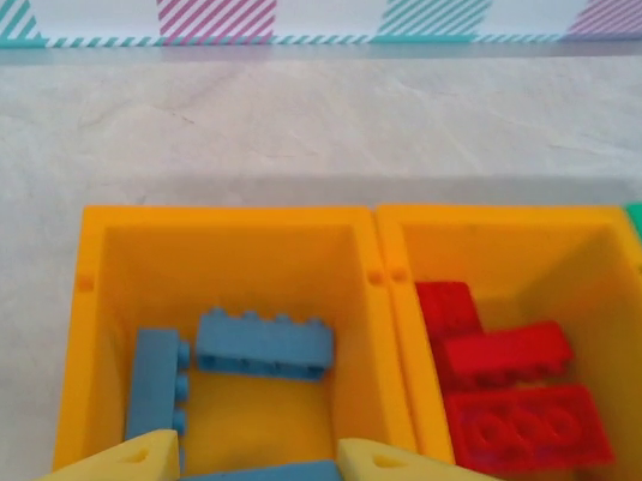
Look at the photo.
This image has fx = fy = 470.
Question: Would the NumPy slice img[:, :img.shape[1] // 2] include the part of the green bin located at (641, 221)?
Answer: No

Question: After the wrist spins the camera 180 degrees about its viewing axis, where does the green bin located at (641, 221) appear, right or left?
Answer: Left

